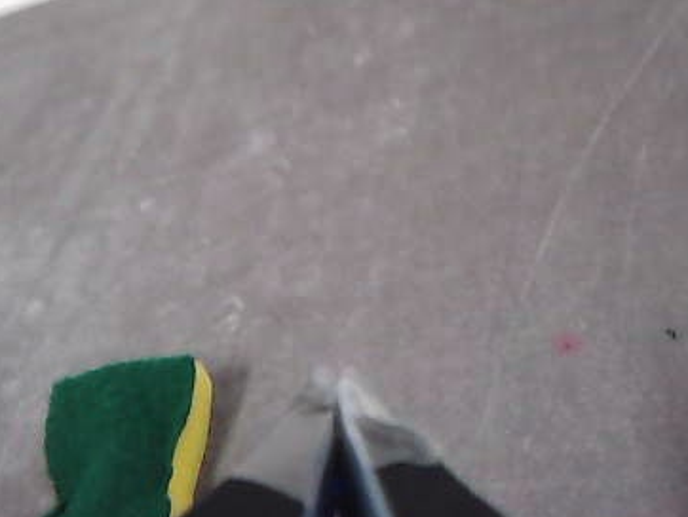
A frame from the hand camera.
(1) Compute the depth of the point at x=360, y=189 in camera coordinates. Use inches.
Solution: 17.4 inches.
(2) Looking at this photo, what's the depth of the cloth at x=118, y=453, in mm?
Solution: 327 millimetres.
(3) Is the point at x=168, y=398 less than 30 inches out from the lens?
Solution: Yep.
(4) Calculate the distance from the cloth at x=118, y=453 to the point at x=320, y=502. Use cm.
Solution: 24.2 centimetres.
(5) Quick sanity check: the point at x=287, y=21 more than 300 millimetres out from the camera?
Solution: Yep.
